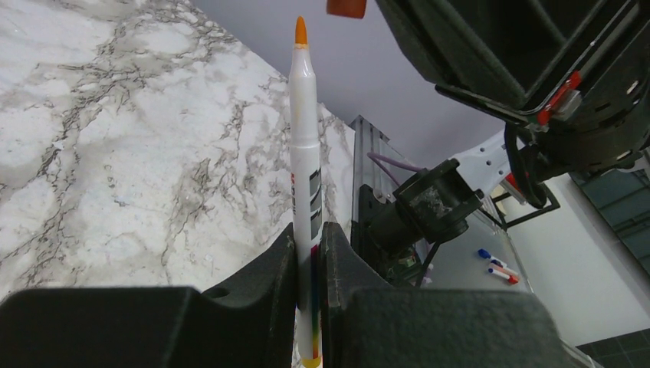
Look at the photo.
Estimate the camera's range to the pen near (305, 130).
The estimated depth of the pen near (305, 130) from the camera is 10.1 cm.
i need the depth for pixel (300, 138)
Pixel (300, 138) has a depth from the camera of 10.2 cm.
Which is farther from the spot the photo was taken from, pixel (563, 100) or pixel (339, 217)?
Between pixel (563, 100) and pixel (339, 217), the object deeper in the scene is pixel (339, 217).
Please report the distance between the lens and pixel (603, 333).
The z-distance from the camera to pixel (603, 333) is 177.9 cm.
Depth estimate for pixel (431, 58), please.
Measured from the camera, pixel (431, 58) is 12.0 cm away.
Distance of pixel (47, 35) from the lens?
Pixel (47, 35) lies at roughly 31.5 cm from the camera.
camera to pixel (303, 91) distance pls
The distance between the lens and pixel (303, 91) is 9.7 cm.
